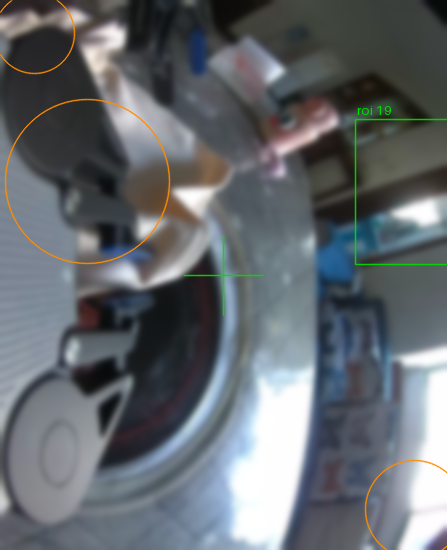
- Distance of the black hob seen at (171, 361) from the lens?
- The camera is 18.2 centimetres from the black hob seen at (171, 361).
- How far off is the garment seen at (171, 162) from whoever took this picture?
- 22.3 centimetres or so.
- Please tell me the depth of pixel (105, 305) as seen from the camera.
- Close to 9.0 centimetres.
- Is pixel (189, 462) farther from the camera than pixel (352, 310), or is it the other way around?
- Pixel (352, 310) is deeper.
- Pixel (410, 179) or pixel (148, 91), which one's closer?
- Pixel (148, 91) is in front.
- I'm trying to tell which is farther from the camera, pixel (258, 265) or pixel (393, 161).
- The farther one is pixel (393, 161).
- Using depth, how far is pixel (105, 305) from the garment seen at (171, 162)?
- 17.8 centimetres
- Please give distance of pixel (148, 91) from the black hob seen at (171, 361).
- I'd say 27.7 centimetres.
